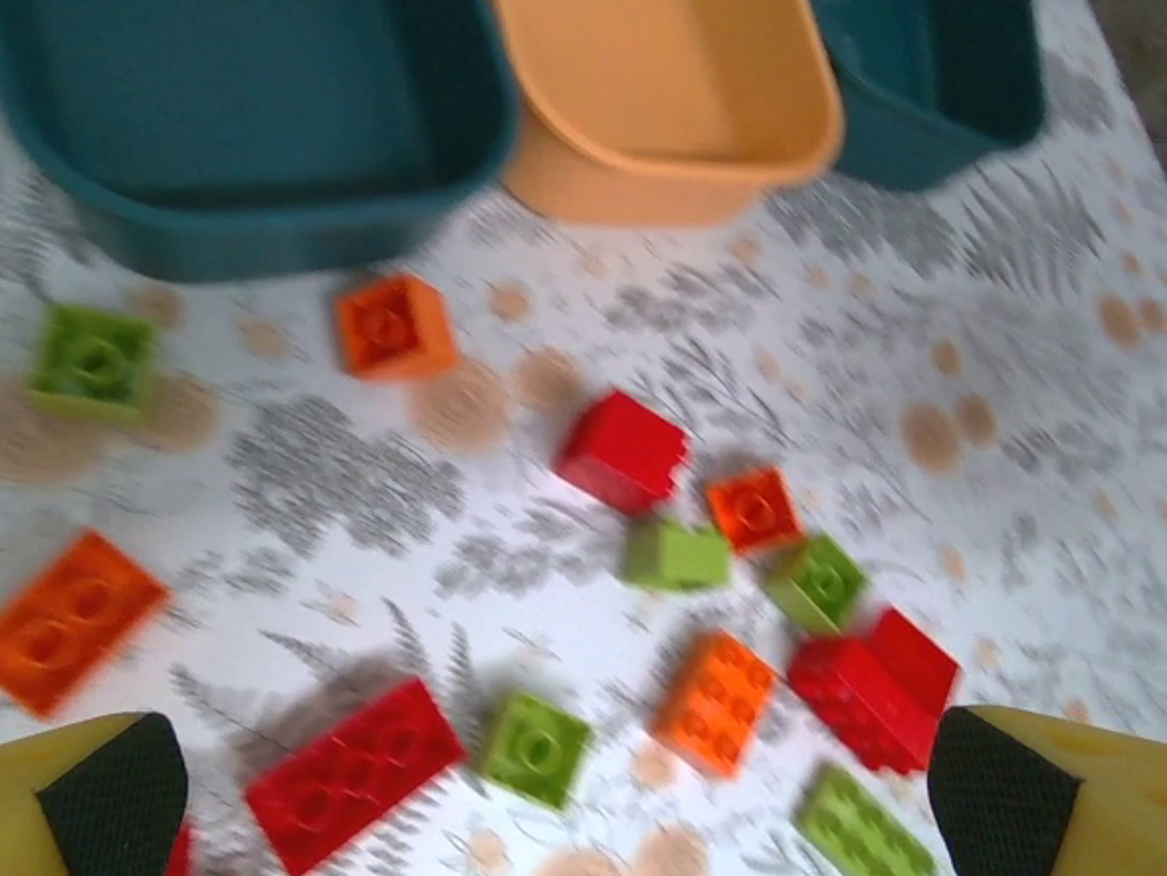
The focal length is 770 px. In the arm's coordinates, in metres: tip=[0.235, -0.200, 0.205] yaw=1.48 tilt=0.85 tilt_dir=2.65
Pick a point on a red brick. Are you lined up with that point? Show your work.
Red brick: at (357, 773)
Going straight down, the gripper lands at: (334, 729)
Offset right in the image ≈ 0.008 m
Offset up in the image ≈ -0.013 m
Image right, in the arm's axes = (cos(yaw), sin(yaw)) = (cos(1.48), sin(1.48)) = (0.091, 0.996)
Image up, in the arm's axes = (-sin(yaw), cos(yaw)) = (-0.996, 0.091)
Move = offset right · image right + offset up · image up = 0.008 · (0.091, 0.996) + (-0.013) · (-0.996, 0.091) = (0.014, 0.007) m
Goal = tip + move = (0.235, -0.200) + (0.014, 0.007) = (0.249, -0.193) m
Length of the move = √(0.014² + 0.007²) = 0.016 m
Lined up (within 0.02 m)? 0.016 < 0.02, so yes
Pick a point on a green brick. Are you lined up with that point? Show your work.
Green brick: at (533, 748)
Going straight down, the gripper lands at: (334, 729)
Offset right in the image ≈ 0.068 m
Offset up in the image ≈ -0.007 m
Image right, in the arm's axes = (cos(yaw), sin(yaw)) = (cos(1.48), sin(1.48)) = (0.091, 0.996)
Image up, in the arm's axes = (-sin(yaw), cos(yaw)) = (-0.996, 0.091)
Move = offset right · image right + offset up · image up = 0.068 · (0.091, 0.996) + (-0.007) · (-0.996, 0.091) = (0.013, 0.067) m
Goal = tip + move = (0.235, -0.200) + (0.013, 0.067) = (0.248, -0.133) m
Length of the move = √(0.013² + 0.067²) = 0.068 m
Lined up (within 0.02 m)? 0.068 ≥ 0.02, so no
